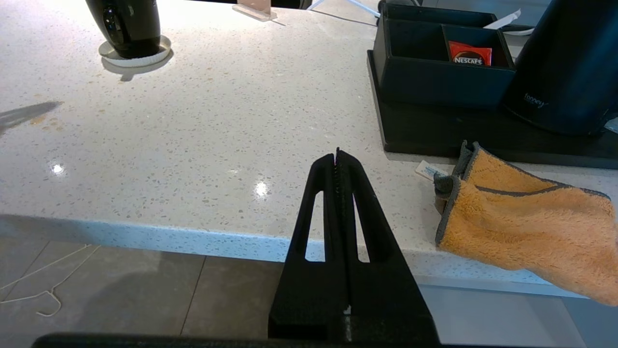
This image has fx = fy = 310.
For the red sachet @ x=469, y=53 and the orange cloth @ x=521, y=223, whose distance to the camera is larger?
=> the red sachet
For the divided black box @ x=434, y=72 and the spot at x=133, y=230, whose distance to the camera is larger?
=> the divided black box @ x=434, y=72
For the spot at x=128, y=295 and the spot at x=290, y=138, whose distance to the camera is larger?
=> the spot at x=128, y=295
